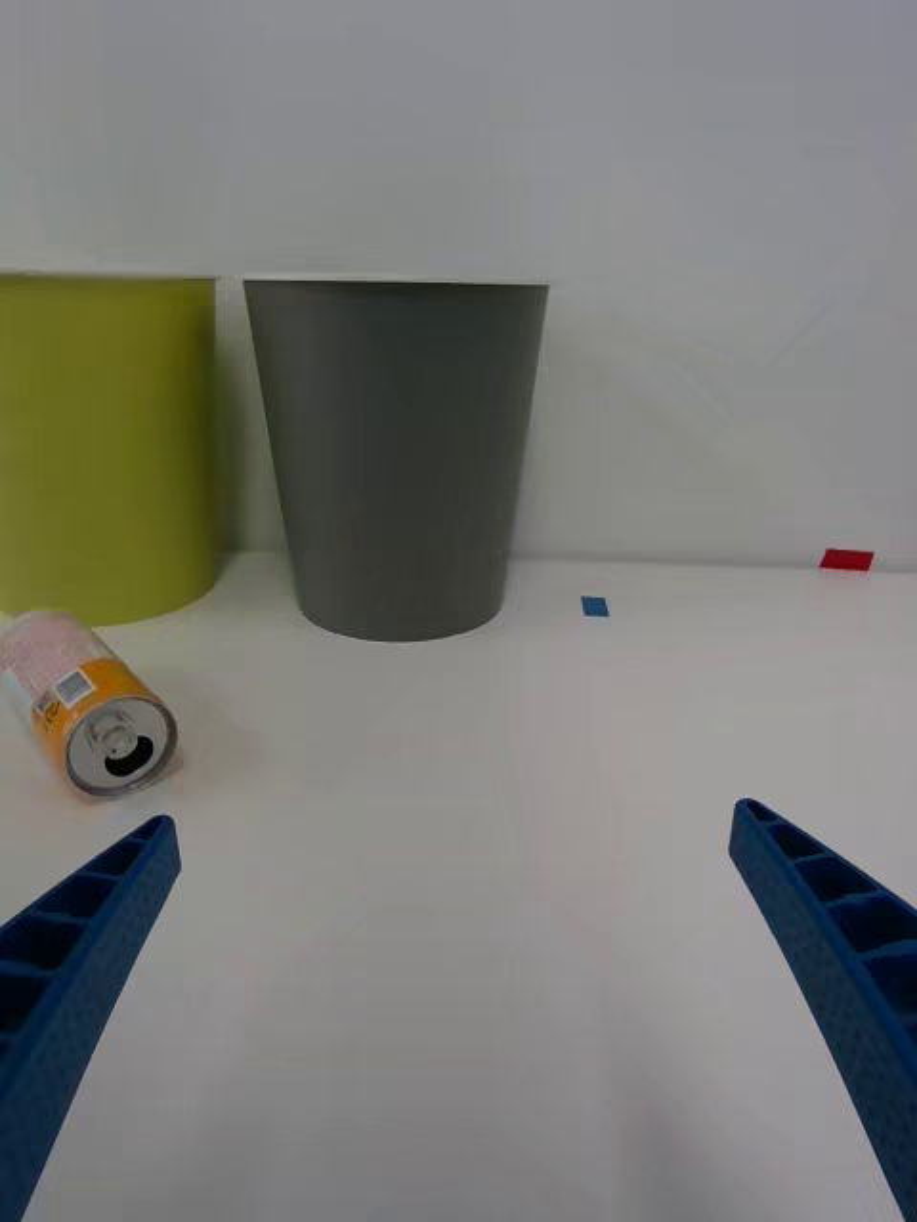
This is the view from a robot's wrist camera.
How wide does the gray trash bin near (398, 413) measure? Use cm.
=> Probably around 16.4 cm.
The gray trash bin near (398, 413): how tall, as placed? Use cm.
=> It's 22.1 cm tall.
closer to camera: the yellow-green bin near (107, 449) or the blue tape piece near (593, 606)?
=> The yellow-green bin is nearer.
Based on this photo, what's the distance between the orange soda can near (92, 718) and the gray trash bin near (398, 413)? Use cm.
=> It's about 23.3 cm.
